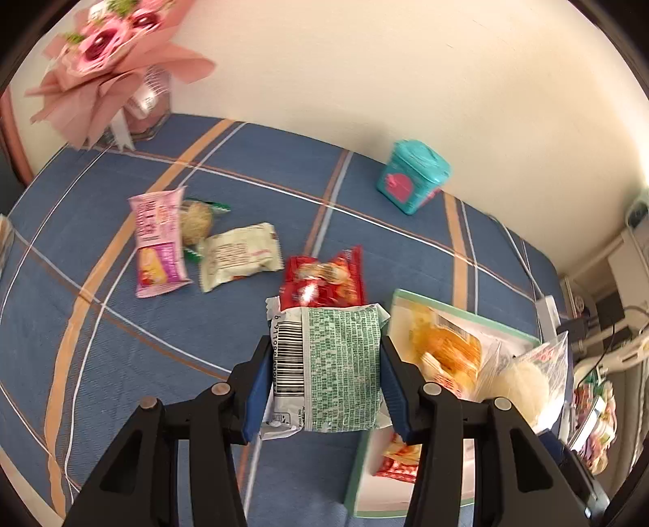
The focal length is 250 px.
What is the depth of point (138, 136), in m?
0.29
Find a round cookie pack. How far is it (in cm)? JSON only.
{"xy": [196, 221], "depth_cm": 23.5}
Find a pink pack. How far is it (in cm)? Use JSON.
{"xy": [155, 243], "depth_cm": 19.0}
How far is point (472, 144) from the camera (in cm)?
31.8
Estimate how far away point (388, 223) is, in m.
0.33
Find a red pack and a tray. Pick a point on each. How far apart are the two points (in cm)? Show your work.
Red pack: at (325, 280), depth: about 22.0 cm
Tray: at (467, 316), depth: about 26.2 cm
Offset across the image: about 17.7 cm
Depth offset = 26.2 - 22.0 = 4.2 cm
Total distance = sqrt(offset across the image^2 + depth offset^2) = sqrt(17.7^2 + 4.2^2) = 18.2 cm
